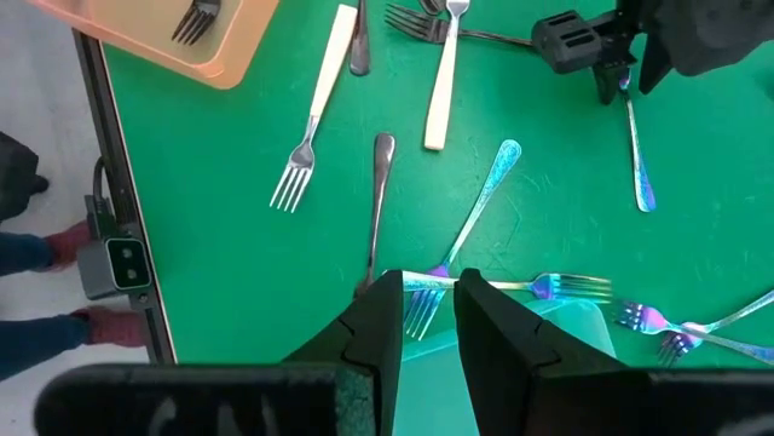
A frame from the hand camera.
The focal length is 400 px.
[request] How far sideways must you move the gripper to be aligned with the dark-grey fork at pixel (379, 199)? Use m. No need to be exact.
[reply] Laterally, the dark-grey fork at pixel (379, 199) lies away from the gripper tips by 0.02 m left.
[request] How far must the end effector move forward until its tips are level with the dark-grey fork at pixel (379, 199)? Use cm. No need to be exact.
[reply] Looking down the gripper's axis, the fingertips are behind the dark-grey fork at pixel (379, 199) by 25 cm.
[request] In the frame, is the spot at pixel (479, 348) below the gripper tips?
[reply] Yes.
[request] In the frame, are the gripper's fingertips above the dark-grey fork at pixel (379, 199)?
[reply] No.
